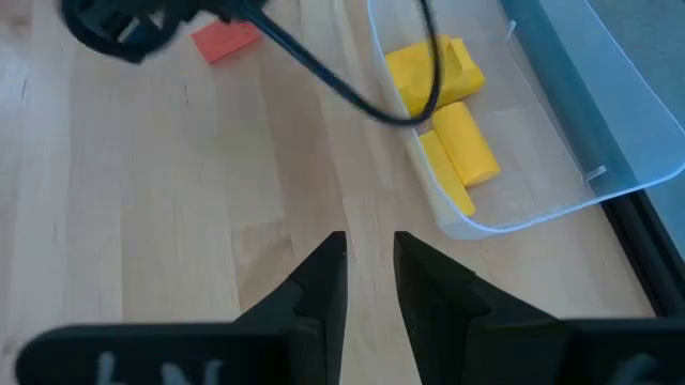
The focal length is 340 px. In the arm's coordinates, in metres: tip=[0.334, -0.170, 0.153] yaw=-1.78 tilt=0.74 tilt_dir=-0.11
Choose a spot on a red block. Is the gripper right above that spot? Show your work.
Red block: pixel (222, 37)
Spot straight below the gripper: (376, 294)
Error right in the picture ≈ -0.142 m
Error up in the picture ≈ 0.237 m
Picture right, in the arm's axes = (cos(yaw), sin(yaw)) = (cos(-1.78), sin(-1.78)) = (-0.208, -0.978)
Picture up, in the arm's axes = (-sin(yaw), cos(yaw)) = (0.978, -0.208)
Move = error right × picture right + error up × picture up = -0.142 × (-0.208, -0.978) + 0.237 × (0.978, -0.208) = (0.261, 0.090) m
Goal = tip + move = (0.334, -0.170) + (0.261, 0.090) = (0.595, -0.080) m
Distance to move = √(0.261² + 0.090²) = 0.276 m
Lined up (within 0.02 m)? 0.276 ≥ 0.02, so no
